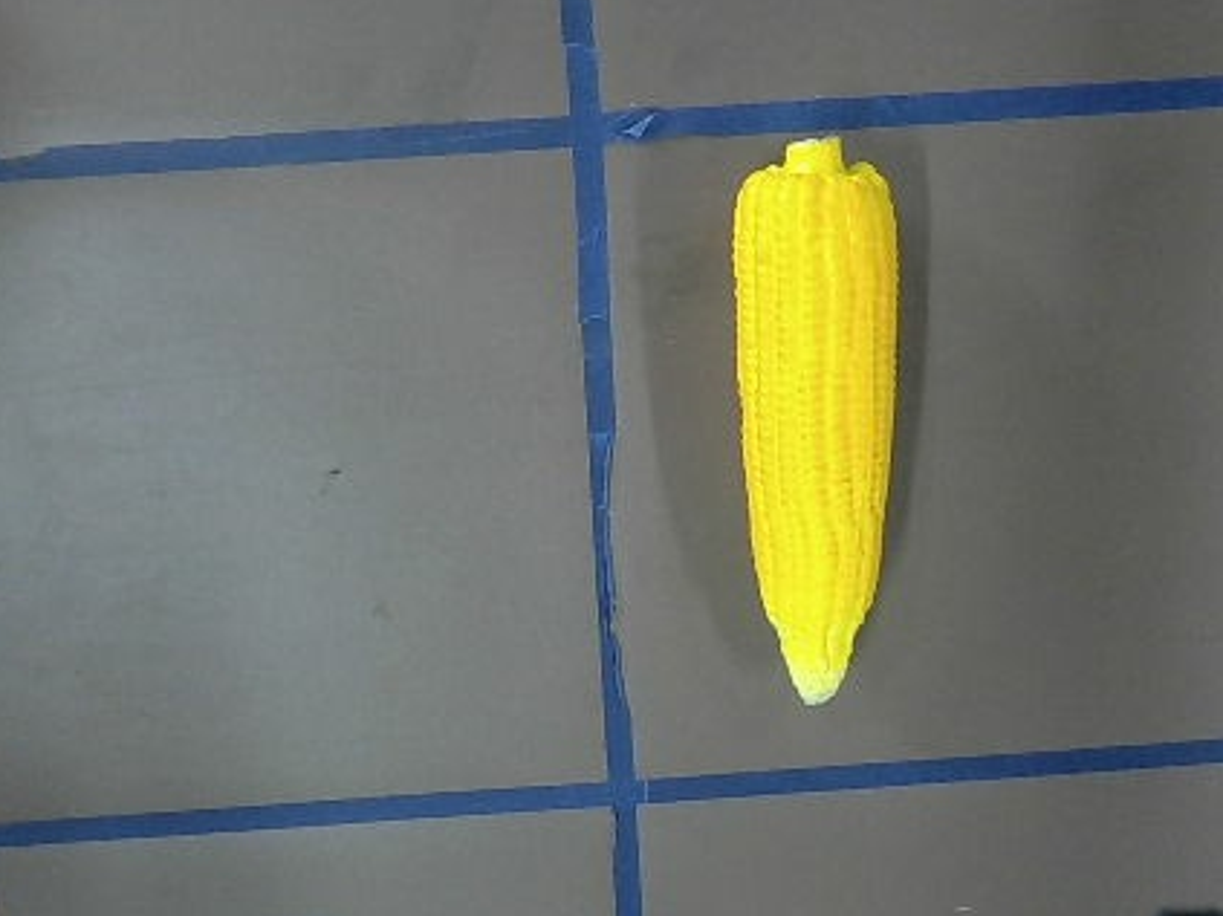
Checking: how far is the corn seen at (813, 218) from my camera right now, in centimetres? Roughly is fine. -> 40
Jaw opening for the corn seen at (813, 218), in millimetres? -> 46
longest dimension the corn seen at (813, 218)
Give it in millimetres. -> 186
